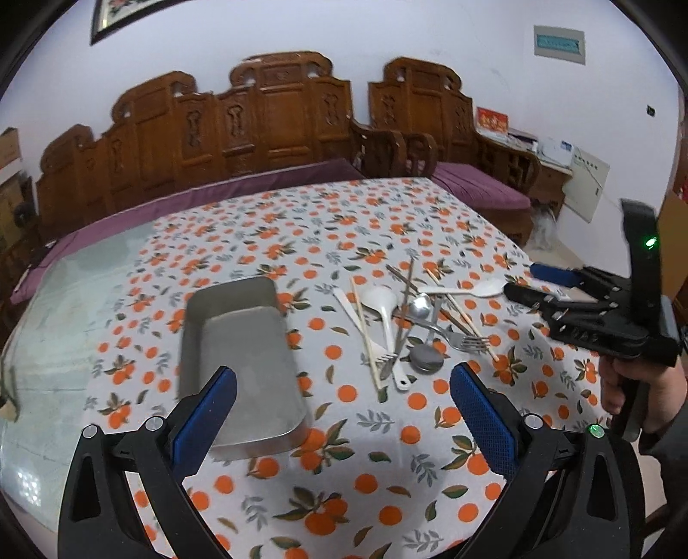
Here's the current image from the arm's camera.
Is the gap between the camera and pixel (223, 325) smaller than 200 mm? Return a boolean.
False
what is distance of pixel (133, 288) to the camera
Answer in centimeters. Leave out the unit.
39.4
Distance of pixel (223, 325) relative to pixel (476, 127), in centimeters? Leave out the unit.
180.9
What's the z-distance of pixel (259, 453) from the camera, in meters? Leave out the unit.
0.206
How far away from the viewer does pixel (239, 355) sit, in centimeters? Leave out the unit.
30.2
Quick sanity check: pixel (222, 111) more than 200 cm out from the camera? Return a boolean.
False
